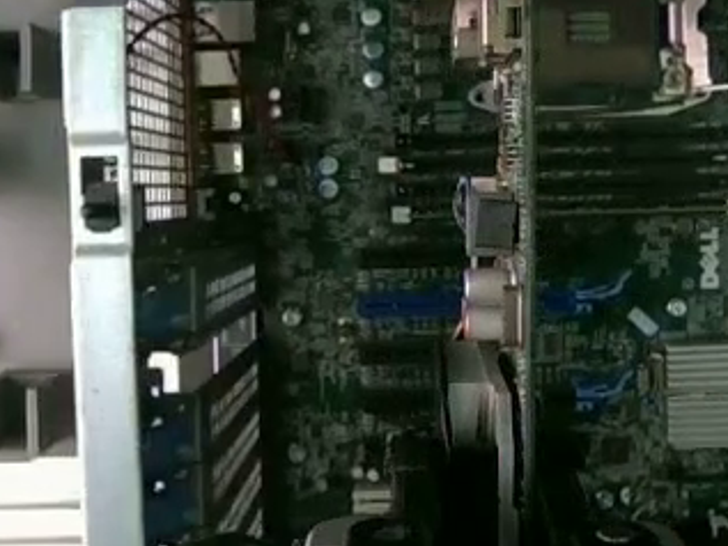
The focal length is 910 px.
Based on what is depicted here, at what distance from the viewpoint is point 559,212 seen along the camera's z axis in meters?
0.383

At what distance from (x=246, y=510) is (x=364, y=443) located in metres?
0.060

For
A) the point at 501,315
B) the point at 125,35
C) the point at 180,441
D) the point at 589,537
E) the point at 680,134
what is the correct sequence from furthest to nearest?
1. the point at 680,134
2. the point at 180,441
3. the point at 125,35
4. the point at 501,315
5. the point at 589,537

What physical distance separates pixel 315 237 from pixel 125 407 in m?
0.159

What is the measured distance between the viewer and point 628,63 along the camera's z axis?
374 millimetres

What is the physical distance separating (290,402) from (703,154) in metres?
0.208

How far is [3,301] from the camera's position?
0.422 metres

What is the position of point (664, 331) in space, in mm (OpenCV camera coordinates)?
(130, 25, 385)

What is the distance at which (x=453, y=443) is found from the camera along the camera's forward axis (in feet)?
0.484

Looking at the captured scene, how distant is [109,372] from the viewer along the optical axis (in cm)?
25.0

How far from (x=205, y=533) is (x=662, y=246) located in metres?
0.218

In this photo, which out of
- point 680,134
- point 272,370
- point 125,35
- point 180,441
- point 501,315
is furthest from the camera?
point 272,370

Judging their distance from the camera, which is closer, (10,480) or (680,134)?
(680,134)

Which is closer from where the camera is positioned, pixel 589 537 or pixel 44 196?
pixel 589 537

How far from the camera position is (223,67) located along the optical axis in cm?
36.2

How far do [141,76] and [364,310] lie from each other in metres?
0.144

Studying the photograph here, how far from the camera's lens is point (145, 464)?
0.281 m

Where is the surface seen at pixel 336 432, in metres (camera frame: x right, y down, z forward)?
(-0.011, 0.069, 0.401)

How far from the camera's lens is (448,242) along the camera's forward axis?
1.272 feet

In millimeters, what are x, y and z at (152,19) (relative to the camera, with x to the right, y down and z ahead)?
(-74, -89, 317)

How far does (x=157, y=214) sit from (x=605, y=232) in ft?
0.610

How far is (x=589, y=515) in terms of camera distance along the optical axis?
4.73 inches

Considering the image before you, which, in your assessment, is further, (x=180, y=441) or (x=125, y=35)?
(x=180, y=441)
